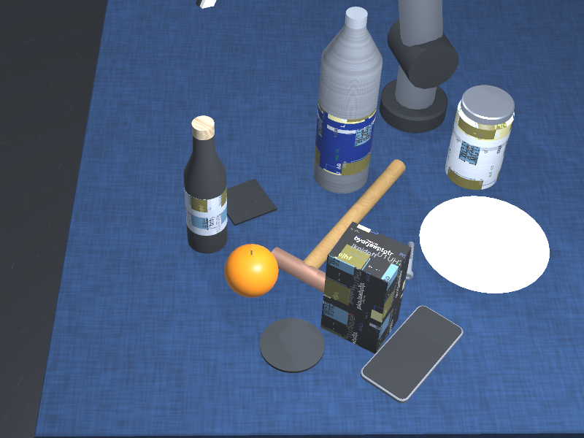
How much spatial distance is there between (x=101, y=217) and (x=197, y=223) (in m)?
0.177

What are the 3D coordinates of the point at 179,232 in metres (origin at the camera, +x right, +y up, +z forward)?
(-0.170, -0.020, 1.492)

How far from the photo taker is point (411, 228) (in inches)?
59.62

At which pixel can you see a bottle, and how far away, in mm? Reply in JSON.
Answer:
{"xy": [205, 191], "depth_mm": 1369}

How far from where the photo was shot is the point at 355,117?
56.88 inches

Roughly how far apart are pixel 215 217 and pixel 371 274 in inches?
10.92

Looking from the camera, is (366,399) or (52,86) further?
(52,86)

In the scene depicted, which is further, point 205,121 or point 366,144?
point 366,144

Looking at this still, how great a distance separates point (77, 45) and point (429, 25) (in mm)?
1539

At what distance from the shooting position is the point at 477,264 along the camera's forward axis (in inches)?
57.66

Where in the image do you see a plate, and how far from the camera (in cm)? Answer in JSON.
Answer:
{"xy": [484, 244], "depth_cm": 149.2}

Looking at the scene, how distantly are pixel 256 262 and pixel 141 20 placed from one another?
0.687m

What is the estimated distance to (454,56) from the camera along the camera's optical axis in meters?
1.568

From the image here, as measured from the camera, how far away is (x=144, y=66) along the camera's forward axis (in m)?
1.758

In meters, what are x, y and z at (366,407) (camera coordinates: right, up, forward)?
(0.097, -0.247, 1.295)

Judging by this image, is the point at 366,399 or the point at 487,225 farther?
the point at 487,225

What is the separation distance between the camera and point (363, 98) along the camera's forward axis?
1.422 m

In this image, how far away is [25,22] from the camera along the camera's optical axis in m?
2.874

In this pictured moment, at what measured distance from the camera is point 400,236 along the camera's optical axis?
4.929 feet
